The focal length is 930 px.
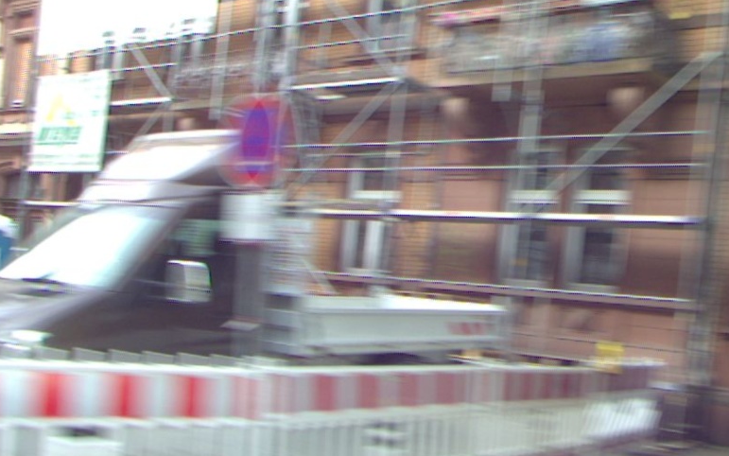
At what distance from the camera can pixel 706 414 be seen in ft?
38.1

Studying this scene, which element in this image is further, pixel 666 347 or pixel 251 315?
pixel 666 347

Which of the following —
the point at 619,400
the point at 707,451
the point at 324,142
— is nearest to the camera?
the point at 619,400

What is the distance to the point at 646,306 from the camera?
1237cm

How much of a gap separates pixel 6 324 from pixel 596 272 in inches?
561

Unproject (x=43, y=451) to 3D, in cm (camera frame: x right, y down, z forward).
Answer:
(-280, 190, 835)

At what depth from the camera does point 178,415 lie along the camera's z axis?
5.55 m

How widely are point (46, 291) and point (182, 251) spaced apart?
43.2 inches

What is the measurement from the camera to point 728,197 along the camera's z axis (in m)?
12.1

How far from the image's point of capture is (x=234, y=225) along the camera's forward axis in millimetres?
6280

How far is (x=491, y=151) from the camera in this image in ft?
47.6

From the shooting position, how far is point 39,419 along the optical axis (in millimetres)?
5133

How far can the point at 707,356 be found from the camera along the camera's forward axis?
11.7 m

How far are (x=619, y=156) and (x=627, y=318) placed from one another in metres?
3.12

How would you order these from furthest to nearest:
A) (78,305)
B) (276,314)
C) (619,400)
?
(619,400) > (276,314) > (78,305)

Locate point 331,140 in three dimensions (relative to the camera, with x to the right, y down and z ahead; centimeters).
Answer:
(-54, -146, 1704)

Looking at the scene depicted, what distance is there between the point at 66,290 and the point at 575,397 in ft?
15.1

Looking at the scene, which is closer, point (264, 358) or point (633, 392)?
point (264, 358)

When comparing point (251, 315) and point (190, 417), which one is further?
point (251, 315)

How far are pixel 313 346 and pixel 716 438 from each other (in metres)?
5.84

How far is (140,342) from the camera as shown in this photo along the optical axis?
753 cm

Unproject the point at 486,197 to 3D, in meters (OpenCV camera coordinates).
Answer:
(1.90, -0.45, 14.49)

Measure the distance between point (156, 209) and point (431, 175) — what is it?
7940 mm
